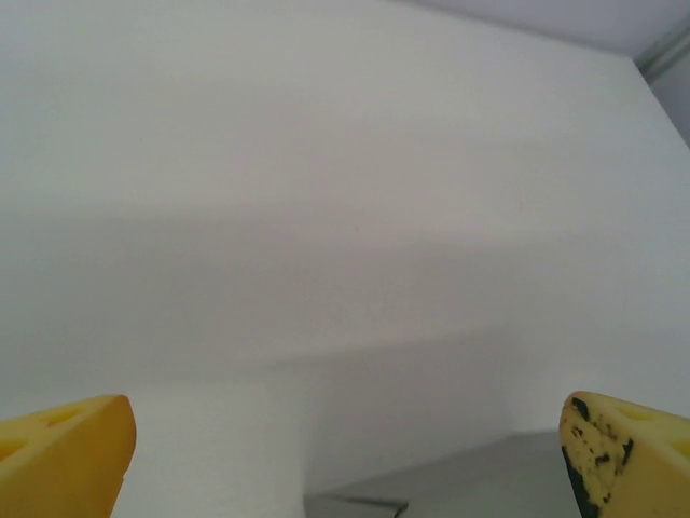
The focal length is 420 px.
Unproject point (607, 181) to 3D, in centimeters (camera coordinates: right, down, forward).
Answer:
(29.9, -8.7, 47.1)

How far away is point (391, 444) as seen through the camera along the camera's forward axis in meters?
0.253

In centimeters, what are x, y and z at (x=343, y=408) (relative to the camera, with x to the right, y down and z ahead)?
(0.1, 8.9, 25.2)

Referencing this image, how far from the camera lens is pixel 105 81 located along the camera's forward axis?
29.2cm

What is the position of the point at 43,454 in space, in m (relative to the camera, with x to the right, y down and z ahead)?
(-0.048, 0.032, 0.068)

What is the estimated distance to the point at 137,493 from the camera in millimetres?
198

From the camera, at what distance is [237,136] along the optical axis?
0.312 m

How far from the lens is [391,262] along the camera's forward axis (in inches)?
12.32

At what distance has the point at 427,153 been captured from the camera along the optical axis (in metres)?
0.381

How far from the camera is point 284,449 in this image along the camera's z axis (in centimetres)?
23.0

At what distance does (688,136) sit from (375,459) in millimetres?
670

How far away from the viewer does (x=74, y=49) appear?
29.4 centimetres

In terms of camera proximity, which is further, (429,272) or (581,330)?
(581,330)

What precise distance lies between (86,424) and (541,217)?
0.408 meters

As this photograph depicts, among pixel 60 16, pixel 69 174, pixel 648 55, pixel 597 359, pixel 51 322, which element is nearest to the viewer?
pixel 51 322

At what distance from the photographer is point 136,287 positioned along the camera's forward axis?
0.239 meters

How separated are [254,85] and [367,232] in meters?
0.152

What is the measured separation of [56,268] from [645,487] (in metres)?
0.262

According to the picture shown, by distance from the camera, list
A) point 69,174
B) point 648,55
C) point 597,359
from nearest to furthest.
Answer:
point 69,174
point 597,359
point 648,55

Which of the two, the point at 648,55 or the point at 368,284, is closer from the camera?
the point at 368,284

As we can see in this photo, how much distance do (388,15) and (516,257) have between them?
0.300 m

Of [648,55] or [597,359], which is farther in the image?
[648,55]

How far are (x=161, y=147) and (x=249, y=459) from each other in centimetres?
20.5
